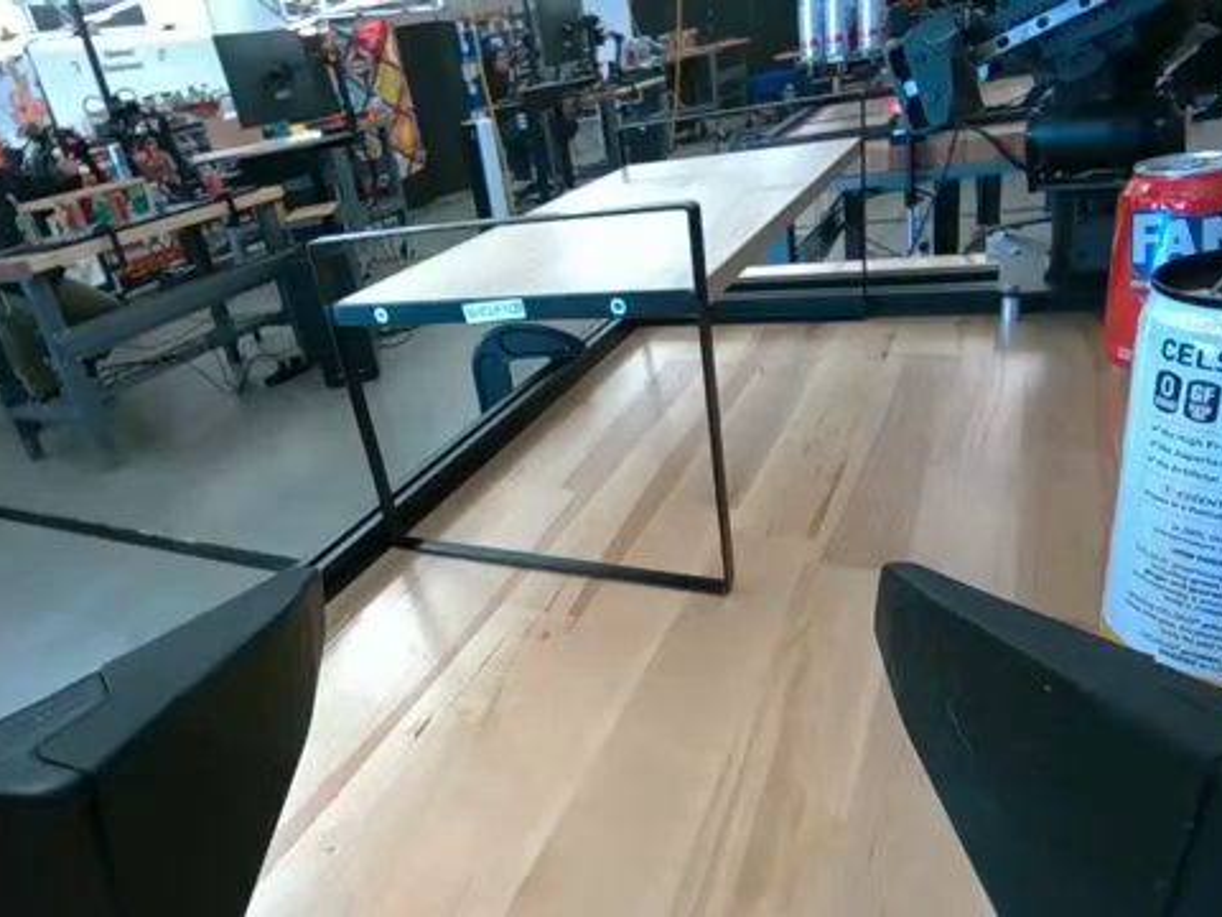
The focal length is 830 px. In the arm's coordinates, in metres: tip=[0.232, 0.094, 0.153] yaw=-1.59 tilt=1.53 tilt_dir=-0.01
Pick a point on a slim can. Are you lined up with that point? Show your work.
Slim can: pixel (1220, 582)
Going straight down, the gripper lands: below the picture
Offset right in the picture ≈ 0.168 m
Offset up in the picture ≈ 0.104 m
Picture right, in the arm's axes = (cos(yaw), sin(yaw)) = (cos(-1.59), sin(-1.59)) = (-0.019, -1.000)
Picture up, in the arm's axes = (-sin(yaw), cos(yaw)) = (1.000, -0.019)
Move = offset right * picture right + offset up * picture up = 0.168 * (-0.019, -1.000) + 0.104 * (1.000, -0.019) = (0.101, -0.170) m
Goal = tip + move = (0.232, 0.094) + (0.101, -0.170) = (0.333, -0.076) m
Length of the move = sqrt(0.101^2 + (-0.170)^2) = 0.198 m
Lined up (within 0.02 m)? 0.198 >= 0.02, so no
